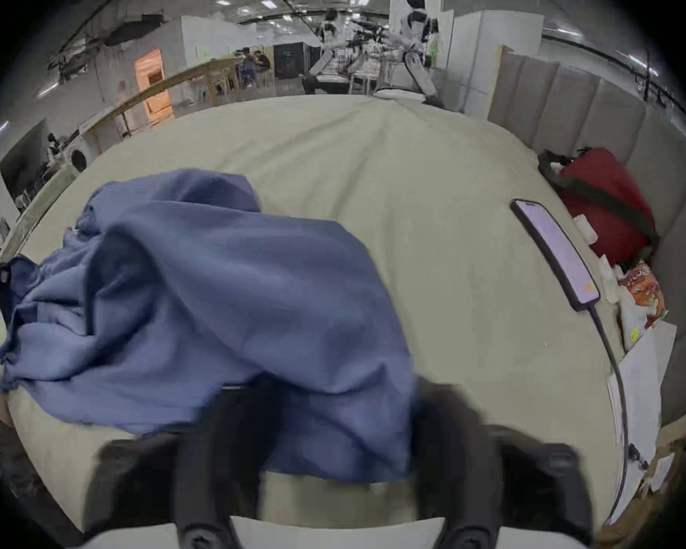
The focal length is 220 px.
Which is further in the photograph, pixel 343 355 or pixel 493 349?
pixel 493 349

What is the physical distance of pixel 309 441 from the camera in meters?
0.077

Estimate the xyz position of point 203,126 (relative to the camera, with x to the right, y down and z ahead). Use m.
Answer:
(-0.361, -0.391, 0.416)

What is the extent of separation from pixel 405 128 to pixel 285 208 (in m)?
0.337

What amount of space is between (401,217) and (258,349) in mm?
158

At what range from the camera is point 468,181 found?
246 mm

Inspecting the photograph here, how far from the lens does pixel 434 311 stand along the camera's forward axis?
0.135 meters

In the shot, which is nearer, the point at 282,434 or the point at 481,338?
the point at 282,434

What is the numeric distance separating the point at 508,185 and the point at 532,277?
191 mm

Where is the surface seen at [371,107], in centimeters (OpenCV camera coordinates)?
(7.8, -44.9, 48.3)

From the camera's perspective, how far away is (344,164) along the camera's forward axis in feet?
0.795

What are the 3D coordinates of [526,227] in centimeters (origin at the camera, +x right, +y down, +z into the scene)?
(22.0, -5.8, 20.1)

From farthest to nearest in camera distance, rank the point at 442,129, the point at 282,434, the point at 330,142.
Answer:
the point at 442,129 > the point at 330,142 > the point at 282,434

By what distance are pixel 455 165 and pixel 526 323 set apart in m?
0.243

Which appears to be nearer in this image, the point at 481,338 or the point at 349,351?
the point at 349,351

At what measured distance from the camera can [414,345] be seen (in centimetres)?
12.3

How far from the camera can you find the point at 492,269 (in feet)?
0.524

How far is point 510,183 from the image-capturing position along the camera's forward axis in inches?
10.51

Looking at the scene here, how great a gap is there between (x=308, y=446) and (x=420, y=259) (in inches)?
5.54

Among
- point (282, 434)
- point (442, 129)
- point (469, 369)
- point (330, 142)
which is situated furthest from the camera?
point (442, 129)

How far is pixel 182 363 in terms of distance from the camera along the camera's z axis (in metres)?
0.090

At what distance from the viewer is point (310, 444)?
76mm

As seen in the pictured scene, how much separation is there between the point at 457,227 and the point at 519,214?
0.384 feet
